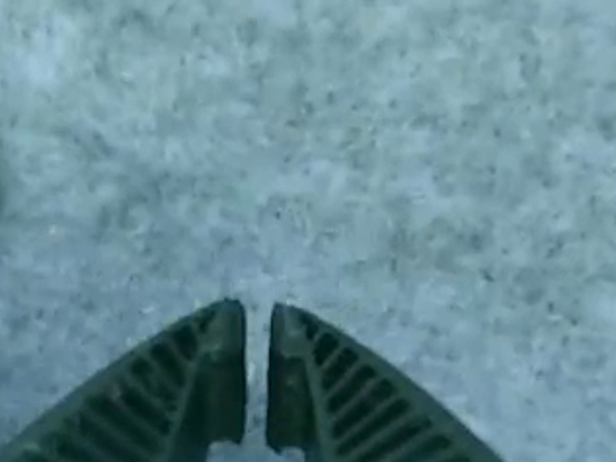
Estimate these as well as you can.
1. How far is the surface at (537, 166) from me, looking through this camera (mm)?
The range from the camera to the surface at (537, 166) is 140 mm.
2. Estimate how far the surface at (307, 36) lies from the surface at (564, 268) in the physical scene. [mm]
distance from the surface at (564, 268) to the surface at (307, 36) is roughly 55 mm
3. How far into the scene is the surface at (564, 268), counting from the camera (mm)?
From the look of it, the surface at (564, 268) is 140 mm from the camera.
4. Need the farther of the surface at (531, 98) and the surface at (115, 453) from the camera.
In terms of distance to the camera, between the surface at (531, 98) and the surface at (115, 453) the larger belongs to the surface at (531, 98).
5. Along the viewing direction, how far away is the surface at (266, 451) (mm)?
The camera sees the surface at (266, 451) at a depth of 136 mm.
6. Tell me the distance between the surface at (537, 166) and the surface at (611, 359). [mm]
The segment joining the surface at (537, 166) and the surface at (611, 359) has a length of 32 mm.
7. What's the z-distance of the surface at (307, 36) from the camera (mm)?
The range from the camera to the surface at (307, 36) is 140 mm.
